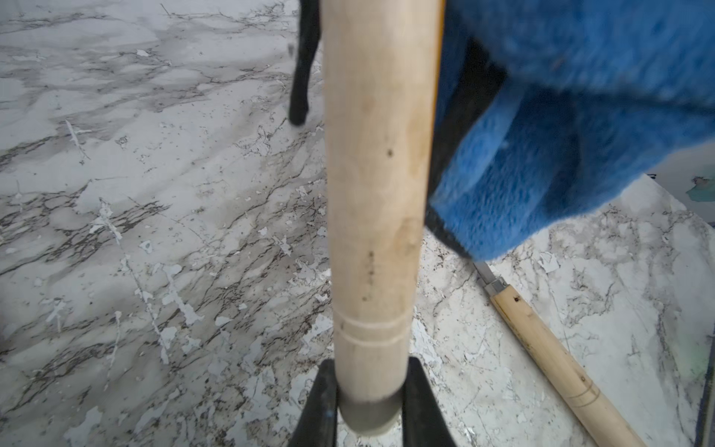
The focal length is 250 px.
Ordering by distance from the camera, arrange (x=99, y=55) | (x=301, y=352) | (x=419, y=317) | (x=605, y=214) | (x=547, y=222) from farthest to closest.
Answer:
1. (x=605, y=214)
2. (x=99, y=55)
3. (x=419, y=317)
4. (x=301, y=352)
5. (x=547, y=222)

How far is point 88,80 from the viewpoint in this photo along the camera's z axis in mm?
227

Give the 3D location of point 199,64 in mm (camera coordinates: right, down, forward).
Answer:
(-174, -164, 269)

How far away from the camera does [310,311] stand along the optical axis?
0.18 m

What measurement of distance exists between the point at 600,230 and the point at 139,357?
1.430ft

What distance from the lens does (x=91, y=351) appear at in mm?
141

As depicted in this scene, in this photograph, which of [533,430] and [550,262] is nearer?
[533,430]

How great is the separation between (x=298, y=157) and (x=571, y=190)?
0.21 meters

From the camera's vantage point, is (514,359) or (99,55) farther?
(99,55)

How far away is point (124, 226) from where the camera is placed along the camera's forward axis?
6.90 inches

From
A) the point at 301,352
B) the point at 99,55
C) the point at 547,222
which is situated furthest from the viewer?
the point at 99,55

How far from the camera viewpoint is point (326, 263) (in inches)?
7.71

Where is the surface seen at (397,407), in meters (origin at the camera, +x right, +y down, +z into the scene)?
(0.011, 0.049, 0.074)

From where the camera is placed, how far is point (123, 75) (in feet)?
0.79

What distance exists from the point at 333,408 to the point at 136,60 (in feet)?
1.15

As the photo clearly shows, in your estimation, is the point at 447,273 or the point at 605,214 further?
the point at 605,214

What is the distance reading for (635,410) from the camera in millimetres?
197

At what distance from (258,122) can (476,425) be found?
0.29m

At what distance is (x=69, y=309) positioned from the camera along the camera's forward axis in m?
0.15

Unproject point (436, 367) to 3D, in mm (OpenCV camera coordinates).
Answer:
(53, 93, 178)

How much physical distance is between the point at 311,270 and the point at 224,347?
70 mm

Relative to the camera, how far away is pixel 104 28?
0.26m

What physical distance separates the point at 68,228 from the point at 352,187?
0.23 meters
